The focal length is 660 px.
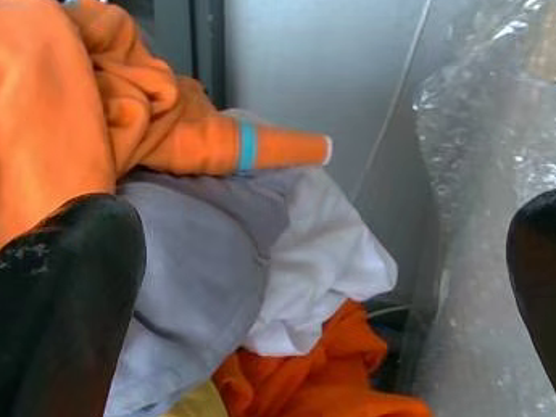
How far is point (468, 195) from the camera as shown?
33.7 cm

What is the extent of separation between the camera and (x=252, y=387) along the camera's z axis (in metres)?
0.33

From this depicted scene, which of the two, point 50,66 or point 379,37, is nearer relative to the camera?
point 50,66

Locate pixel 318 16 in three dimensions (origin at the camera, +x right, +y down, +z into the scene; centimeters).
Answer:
(5.0, -24.0, 81.9)

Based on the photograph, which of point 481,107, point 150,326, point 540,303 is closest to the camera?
point 540,303

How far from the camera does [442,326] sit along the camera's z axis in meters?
0.39

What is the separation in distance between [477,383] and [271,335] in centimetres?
12.4

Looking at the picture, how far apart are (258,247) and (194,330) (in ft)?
0.23

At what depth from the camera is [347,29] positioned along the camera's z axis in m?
0.82

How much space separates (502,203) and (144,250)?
0.772 ft

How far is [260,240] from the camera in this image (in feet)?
0.99

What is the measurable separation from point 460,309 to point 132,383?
210mm

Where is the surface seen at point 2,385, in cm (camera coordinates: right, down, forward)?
(-2.5, 1.6, 6.0)

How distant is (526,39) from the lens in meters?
0.26

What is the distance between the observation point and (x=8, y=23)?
242 mm

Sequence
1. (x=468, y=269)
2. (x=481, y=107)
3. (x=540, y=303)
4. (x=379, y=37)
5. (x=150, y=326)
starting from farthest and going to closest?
(x=379, y=37) → (x=468, y=269) → (x=481, y=107) → (x=150, y=326) → (x=540, y=303)

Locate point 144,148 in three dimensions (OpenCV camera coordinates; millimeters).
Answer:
(-55, -24, 270)

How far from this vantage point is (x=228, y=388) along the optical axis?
312 mm

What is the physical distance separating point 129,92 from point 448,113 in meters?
0.16

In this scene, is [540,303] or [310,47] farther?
[310,47]

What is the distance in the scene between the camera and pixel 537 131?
26.9 centimetres

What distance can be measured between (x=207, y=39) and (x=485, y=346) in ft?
1.93
